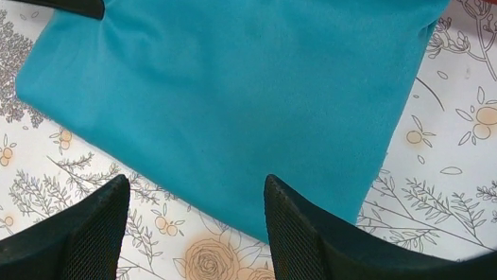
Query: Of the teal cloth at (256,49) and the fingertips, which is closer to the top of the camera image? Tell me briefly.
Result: The teal cloth at (256,49) is closer to the top edge than the fingertips.
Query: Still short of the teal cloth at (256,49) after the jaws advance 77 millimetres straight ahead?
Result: Yes.
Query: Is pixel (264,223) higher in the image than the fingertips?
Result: No.
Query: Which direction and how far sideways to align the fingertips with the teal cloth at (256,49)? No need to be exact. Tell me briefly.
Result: Approximately 36 millimetres to the right.
